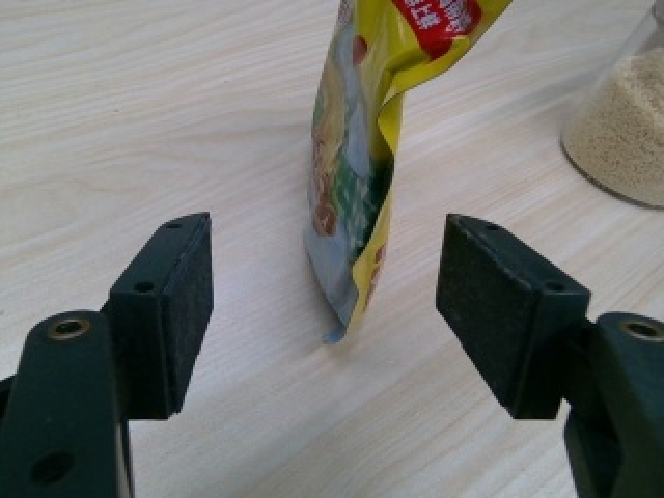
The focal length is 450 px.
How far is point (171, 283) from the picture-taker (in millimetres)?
75

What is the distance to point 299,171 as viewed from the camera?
0.726ft

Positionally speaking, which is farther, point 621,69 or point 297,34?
point 297,34

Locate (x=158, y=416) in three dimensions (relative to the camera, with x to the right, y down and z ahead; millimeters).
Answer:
(-31, 30, 78)

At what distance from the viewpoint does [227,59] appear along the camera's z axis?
0.27 m

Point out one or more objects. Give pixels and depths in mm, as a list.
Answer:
- pouch [351,156]: 146 mm
- jar [658,115]: 224 mm

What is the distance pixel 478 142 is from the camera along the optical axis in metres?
0.26

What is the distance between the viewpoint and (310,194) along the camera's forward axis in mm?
202

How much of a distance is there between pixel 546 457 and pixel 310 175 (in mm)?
146

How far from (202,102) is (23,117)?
0.09m

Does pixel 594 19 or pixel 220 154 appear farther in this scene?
pixel 594 19

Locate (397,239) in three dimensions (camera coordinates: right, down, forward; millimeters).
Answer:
(29, -4, 207)

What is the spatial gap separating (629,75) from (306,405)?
22.1 cm

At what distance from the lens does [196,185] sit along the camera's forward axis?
0.20m

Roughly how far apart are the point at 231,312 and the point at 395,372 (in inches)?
2.54

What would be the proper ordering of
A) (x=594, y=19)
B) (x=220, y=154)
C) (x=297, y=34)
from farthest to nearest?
(x=594, y=19) > (x=297, y=34) > (x=220, y=154)

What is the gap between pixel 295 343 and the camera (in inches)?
6.52

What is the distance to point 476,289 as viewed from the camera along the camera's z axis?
96 mm
